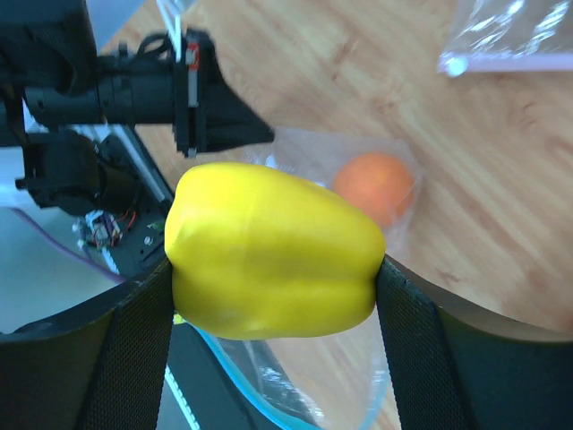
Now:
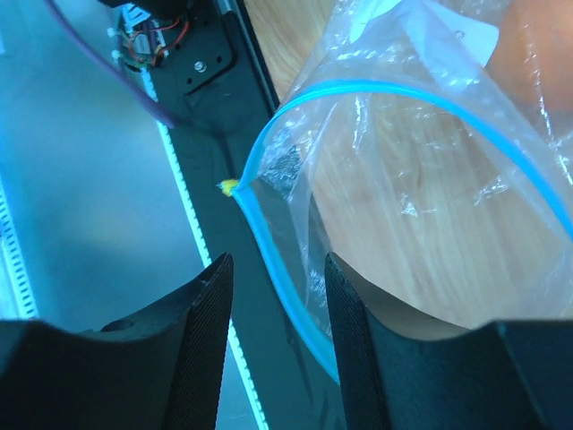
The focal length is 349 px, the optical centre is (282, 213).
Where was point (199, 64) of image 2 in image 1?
[147, 239]
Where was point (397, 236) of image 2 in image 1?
hidden
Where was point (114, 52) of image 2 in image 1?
[79, 241]
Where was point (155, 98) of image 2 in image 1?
[115, 270]
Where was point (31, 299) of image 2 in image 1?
out of view
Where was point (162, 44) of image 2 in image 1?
[117, 230]
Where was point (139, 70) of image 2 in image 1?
[100, 251]
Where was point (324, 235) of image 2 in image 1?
[263, 342]
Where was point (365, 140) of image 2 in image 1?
hidden
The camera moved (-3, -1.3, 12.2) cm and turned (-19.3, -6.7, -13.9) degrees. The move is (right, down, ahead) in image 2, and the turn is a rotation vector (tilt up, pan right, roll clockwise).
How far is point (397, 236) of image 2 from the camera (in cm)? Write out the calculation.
Same point in image 1: hidden, so can't triangulate
Depth ≈ 27.9 cm
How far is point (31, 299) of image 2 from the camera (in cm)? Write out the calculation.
Same point in image 1: out of view, so can't triangulate
Depth ≈ 52.6 cm
